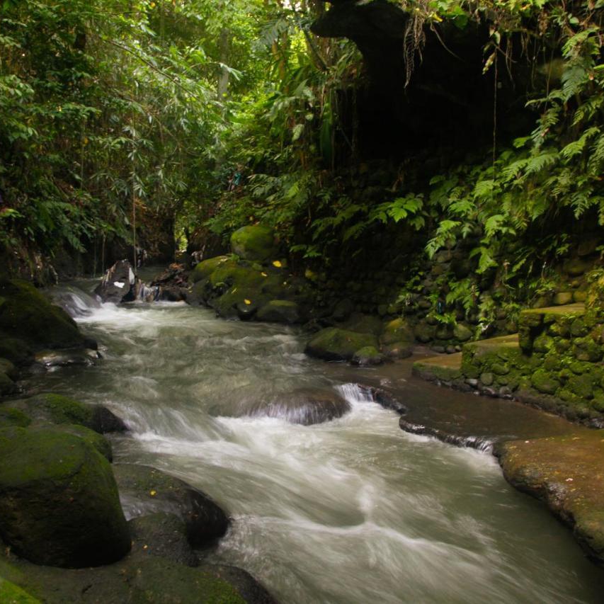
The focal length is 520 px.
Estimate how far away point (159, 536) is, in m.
2.695
